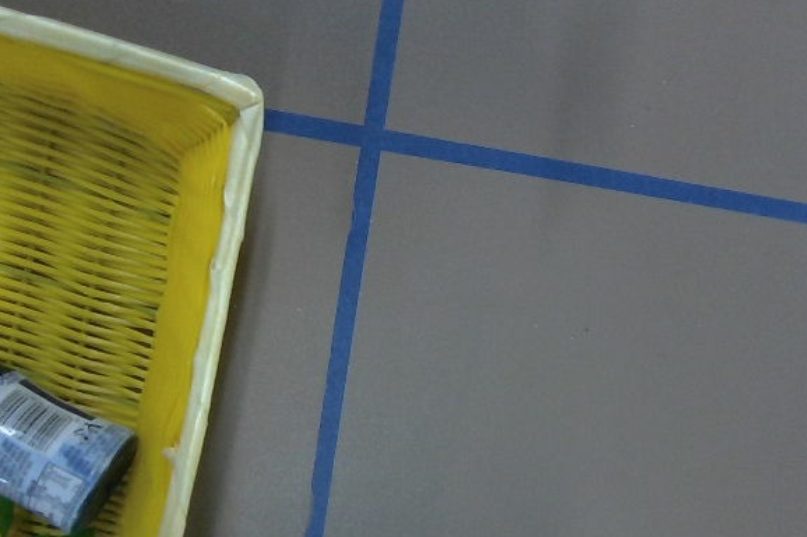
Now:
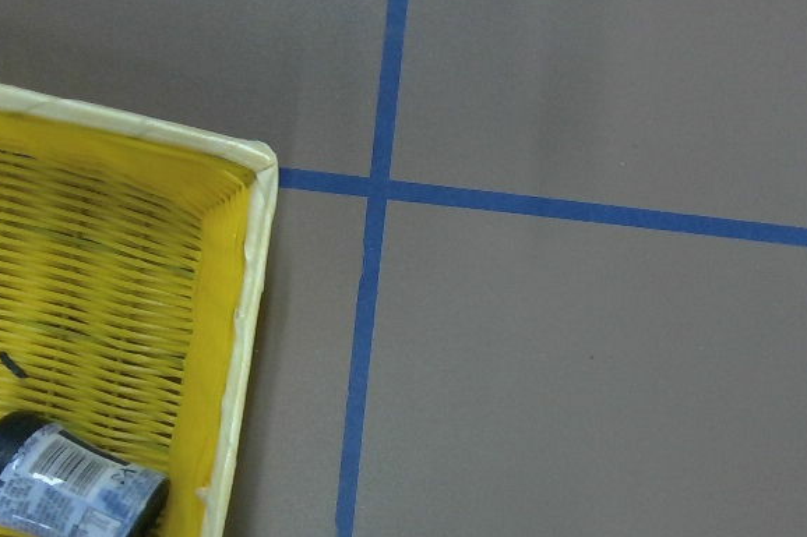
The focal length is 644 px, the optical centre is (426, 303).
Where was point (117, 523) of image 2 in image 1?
[79, 481]
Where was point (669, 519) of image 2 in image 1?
[655, 499]
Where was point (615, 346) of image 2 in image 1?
[612, 319]
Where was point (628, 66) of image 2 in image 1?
[647, 20]
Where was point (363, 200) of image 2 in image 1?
[356, 149]
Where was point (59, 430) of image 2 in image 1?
[20, 379]
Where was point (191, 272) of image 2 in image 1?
[167, 217]
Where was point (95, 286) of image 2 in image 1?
[63, 227]
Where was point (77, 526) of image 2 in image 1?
[36, 482]
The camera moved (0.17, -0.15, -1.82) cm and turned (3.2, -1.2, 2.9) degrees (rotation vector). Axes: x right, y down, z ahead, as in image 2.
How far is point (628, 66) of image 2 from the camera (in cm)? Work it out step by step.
In image 1: (647, 20)
Lens distortion: small
With the camera's turn undone = (647, 20) rotated by (-3.2, 1.2, -2.9) degrees = (643, 49)
Disparity in y = 49 - 66 = -17 px
Pixels from centre = 49 - 303 = -254 px
Depth = (focal length * move down - pixels from centre * move ahead) / disparity = (644 * (-0.15) - (-254) * (-1.82)) / (-17) = (-96.6 - 462.28) / (-17) = -558.88 / (-17) = 32.9 cm
